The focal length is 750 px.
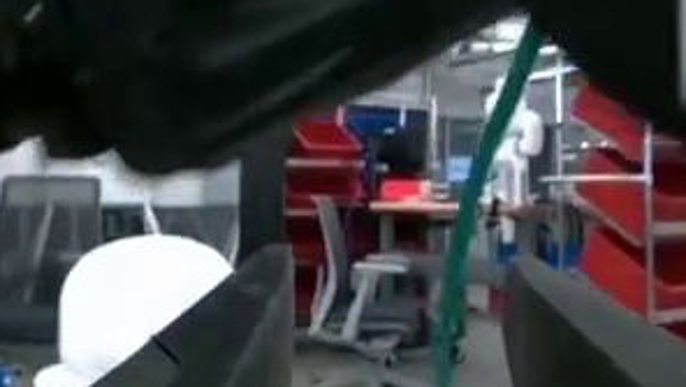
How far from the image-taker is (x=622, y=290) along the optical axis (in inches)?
116.15

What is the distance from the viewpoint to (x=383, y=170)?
461.9 cm

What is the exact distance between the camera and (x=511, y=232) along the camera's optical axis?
3.55m

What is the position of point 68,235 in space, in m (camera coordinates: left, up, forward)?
(1.393, -0.208, 3.781)

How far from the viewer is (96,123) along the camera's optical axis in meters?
0.10

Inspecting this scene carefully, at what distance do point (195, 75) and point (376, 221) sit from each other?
4.25m

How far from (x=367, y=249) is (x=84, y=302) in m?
2.69

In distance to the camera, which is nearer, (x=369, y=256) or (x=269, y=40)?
(x=269, y=40)

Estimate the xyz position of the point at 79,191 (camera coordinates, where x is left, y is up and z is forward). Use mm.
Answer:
(1373, 15, 3885)

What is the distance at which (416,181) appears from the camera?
442.6cm

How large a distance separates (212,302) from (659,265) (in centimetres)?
307.9

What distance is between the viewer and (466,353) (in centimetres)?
458.3

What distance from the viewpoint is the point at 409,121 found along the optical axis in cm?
498.8

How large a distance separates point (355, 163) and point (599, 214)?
192.4cm

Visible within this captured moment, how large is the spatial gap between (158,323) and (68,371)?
0.806ft

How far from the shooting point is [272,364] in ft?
0.28

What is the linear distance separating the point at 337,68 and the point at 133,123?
0.03 metres

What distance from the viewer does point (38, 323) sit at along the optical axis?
10.144 ft

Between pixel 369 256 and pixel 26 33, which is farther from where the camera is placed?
pixel 369 256

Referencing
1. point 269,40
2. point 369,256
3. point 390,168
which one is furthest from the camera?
point 390,168

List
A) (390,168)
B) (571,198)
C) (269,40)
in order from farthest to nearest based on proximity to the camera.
(390,168) → (571,198) → (269,40)

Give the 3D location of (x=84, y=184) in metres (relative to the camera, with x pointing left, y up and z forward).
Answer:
(1.356, 0.052, 3.904)
